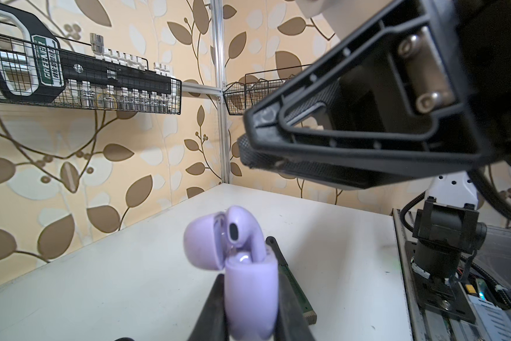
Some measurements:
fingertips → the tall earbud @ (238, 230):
4 cm
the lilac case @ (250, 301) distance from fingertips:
3 cm
